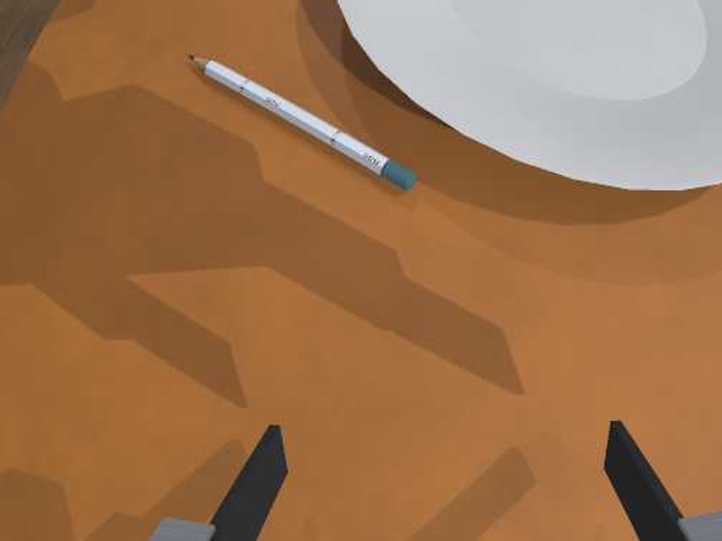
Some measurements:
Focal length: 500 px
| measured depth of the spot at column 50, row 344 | 192 millimeters |
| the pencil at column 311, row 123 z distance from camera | 192 millimeters |
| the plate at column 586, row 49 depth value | 191 millimeters |
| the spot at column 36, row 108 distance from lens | 226 millimeters |
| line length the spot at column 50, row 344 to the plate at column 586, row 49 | 272 millimeters |
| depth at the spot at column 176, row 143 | 206 millimeters |
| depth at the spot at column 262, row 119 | 203 millimeters |
